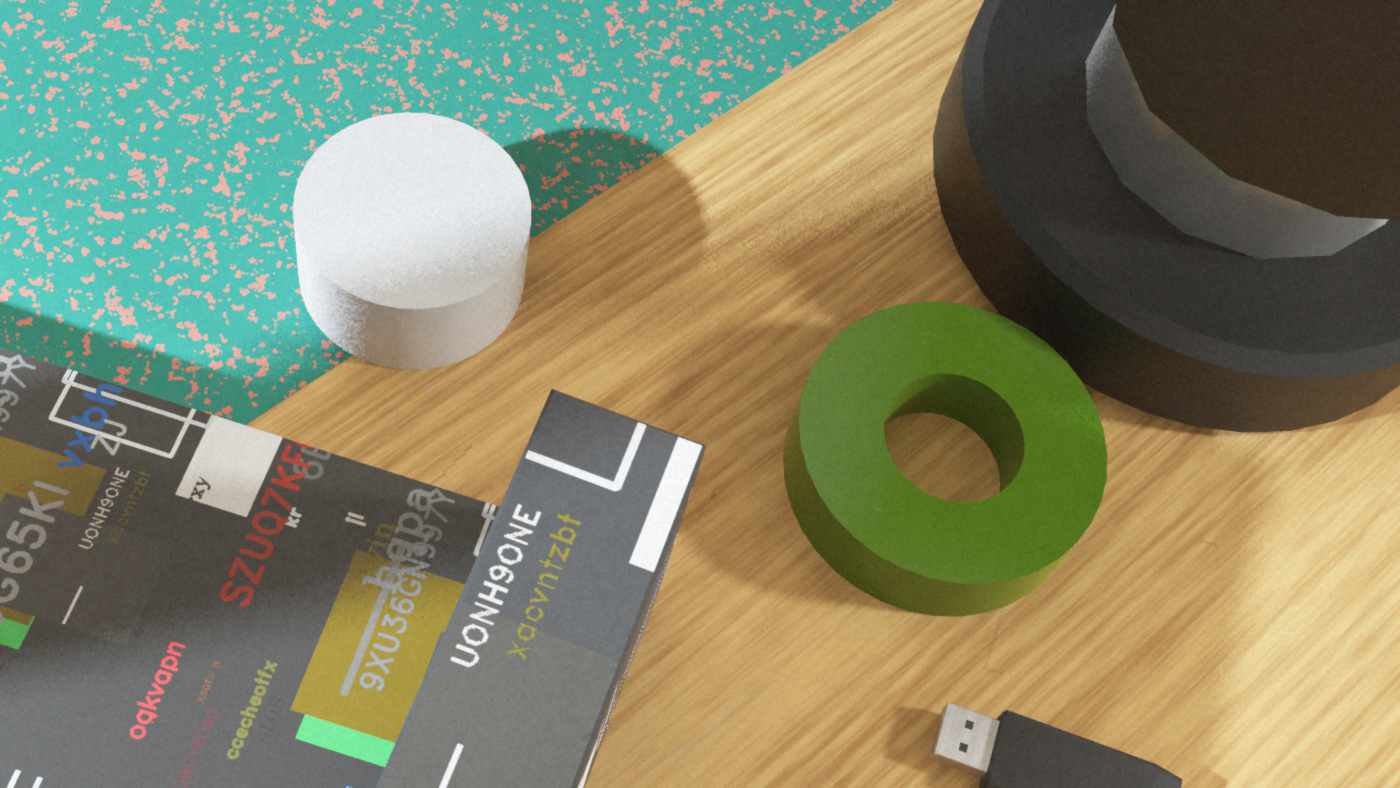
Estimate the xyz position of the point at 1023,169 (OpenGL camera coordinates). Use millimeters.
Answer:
(75, 52, -421)

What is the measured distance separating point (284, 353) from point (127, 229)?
49 millimetres

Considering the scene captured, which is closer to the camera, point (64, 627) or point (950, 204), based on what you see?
point (64, 627)

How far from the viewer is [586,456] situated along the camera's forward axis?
1.052 ft

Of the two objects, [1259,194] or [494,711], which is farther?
[1259,194]

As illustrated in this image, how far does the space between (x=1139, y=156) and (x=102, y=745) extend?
0.254 meters

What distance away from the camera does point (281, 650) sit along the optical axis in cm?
35.4

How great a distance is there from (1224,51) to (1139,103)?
0.063m

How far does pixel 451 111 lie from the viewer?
0.448 meters

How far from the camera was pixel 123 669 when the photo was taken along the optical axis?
348 millimetres

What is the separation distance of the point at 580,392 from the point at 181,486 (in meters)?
0.093

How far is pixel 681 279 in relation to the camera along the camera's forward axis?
0.434m

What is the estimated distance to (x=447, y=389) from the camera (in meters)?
0.411

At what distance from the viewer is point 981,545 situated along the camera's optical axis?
0.391 meters

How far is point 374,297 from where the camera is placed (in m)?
0.389

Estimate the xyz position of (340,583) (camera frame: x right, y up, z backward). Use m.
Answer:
(-0.072, -0.038, -0.362)

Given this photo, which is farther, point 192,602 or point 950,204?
point 950,204

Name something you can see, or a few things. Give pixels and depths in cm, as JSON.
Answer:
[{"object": "plug", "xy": [1036, 754], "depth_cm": 38.2}, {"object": "cap", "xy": [411, 239], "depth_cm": 39.7}]
